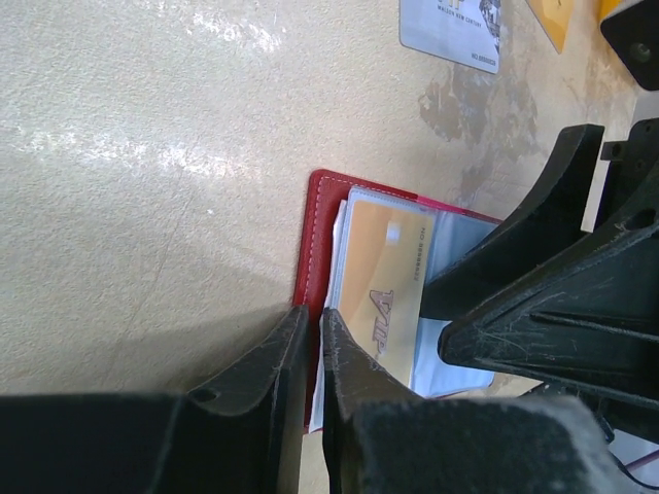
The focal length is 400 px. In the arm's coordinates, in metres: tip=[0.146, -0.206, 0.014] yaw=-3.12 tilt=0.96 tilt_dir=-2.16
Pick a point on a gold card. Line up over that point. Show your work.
Gold card: pixel (387, 246)
Going straight down, the gripper lands at: (313, 316)
Gap right in the image ≈ 0.041 m
Gap up in the image ≈ 0.023 m
Image right, in the arm's axes = (cos(yaw), sin(yaw)) = (cos(-3.12), sin(-3.12)) = (-1.000, -0.022)
Image up, in the arm's axes = (-sin(yaw), cos(yaw)) = (0.022, -1.000)
Move = gap right * image right + gap up * image up = 0.041 * (-1.000, -0.022) + 0.023 * (0.022, -1.000) = (-0.040, -0.024) m
New position = tip + move = (0.146, -0.206) + (-0.040, -0.024) = (0.106, -0.230) m
Distance to move = sqrt((-0.040)^2 + (-0.024)^2) = 0.047 m
Lined up to begin with (within 0.02 m)? 0.047 >= 0.02, so no
